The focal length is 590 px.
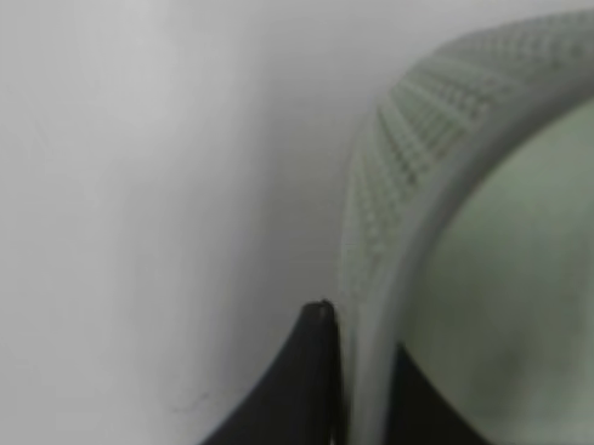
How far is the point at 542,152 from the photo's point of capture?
0.583 feet

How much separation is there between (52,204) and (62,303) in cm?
4.1

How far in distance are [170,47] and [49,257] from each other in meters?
0.095

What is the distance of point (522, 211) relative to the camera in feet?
0.612

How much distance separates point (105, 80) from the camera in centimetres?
22.0

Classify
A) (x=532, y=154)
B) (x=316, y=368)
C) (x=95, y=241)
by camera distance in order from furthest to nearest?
1. (x=95, y=241)
2. (x=532, y=154)
3. (x=316, y=368)

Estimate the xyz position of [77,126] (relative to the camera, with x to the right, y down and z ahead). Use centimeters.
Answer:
(-8.1, -3.6, 22.5)

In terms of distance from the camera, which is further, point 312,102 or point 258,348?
point 258,348

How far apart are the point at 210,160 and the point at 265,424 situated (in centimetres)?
16.2

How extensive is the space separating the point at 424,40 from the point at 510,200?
72mm

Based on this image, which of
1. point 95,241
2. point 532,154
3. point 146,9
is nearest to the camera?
point 532,154

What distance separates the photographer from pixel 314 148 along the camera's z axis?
229mm

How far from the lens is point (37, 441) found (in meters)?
0.265

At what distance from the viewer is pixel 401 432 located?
7.5 cm

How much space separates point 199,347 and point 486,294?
4.78 inches

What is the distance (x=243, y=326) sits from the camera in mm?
251

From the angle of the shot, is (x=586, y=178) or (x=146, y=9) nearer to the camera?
(x=586, y=178)

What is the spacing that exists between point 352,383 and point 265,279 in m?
0.148

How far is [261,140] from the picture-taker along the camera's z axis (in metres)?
0.227

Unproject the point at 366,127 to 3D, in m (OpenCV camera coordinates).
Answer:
(0.026, -0.036, 0.225)

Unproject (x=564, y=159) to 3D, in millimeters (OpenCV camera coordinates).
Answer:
(82, -19, 179)

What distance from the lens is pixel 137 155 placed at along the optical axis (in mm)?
229

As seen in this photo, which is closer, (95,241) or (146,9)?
(146,9)
